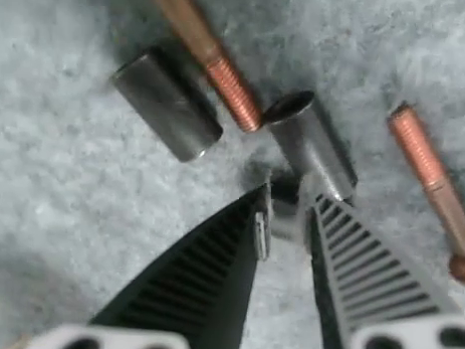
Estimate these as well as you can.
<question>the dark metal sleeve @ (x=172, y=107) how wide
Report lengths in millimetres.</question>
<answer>18 mm</answer>
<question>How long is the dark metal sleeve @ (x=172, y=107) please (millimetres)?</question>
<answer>35 mm</answer>
